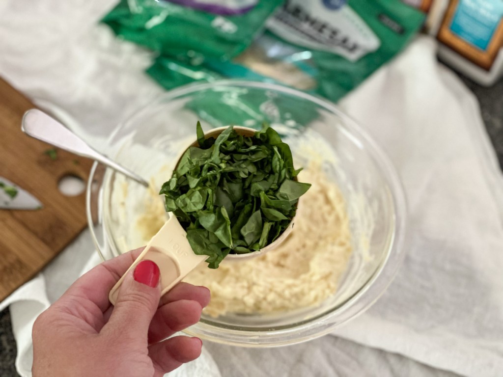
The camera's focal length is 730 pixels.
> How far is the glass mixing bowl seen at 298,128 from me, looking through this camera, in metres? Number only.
0.61
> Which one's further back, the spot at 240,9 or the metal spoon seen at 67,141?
spot at 240,9
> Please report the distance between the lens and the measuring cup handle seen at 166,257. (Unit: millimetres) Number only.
452
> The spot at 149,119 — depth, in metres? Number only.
0.58
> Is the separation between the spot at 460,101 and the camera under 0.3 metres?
no
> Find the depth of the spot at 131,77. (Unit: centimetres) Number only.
65
